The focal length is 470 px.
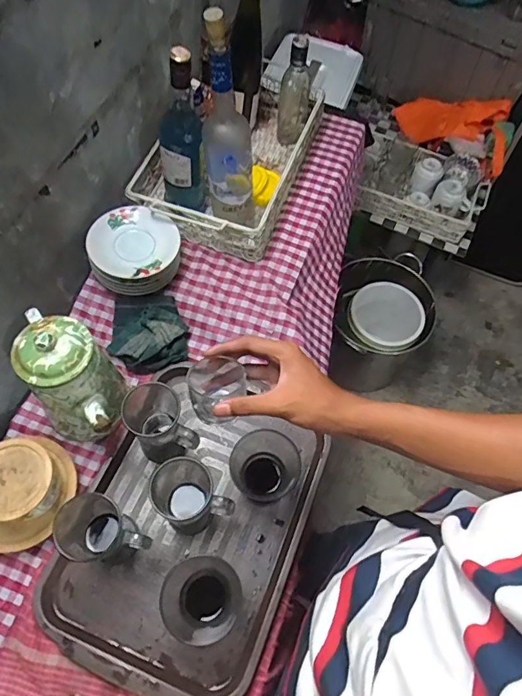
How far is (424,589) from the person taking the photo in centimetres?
34.1

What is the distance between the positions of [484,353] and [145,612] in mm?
1490

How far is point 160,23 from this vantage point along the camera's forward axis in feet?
2.66

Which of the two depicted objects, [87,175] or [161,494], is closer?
[161,494]

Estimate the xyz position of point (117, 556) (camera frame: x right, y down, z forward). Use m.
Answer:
(-0.199, 0.289, 0.653)

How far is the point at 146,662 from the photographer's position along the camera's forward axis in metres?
0.60

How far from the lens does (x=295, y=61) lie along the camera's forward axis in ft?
2.85

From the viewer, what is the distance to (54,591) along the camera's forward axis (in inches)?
24.75

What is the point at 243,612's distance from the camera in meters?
0.63

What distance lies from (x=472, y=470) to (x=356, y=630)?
173 mm

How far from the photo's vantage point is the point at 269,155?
984mm

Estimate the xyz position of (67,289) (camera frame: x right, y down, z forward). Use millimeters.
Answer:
(-331, -100, 807)

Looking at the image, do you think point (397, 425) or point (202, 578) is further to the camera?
point (202, 578)

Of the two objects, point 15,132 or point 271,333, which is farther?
point 271,333

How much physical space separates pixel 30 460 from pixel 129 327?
0.911 ft

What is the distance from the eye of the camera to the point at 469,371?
1.66m

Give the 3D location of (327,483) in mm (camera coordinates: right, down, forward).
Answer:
(187, 378, 1312)

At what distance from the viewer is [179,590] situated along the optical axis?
1.972ft

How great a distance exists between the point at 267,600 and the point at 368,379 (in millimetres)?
1065

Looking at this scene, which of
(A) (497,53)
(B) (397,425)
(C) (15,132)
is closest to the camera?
(B) (397,425)

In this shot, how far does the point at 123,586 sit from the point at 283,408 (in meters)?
0.40

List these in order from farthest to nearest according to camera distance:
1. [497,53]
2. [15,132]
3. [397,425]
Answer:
[497,53] > [15,132] > [397,425]

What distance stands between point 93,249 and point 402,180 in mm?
952
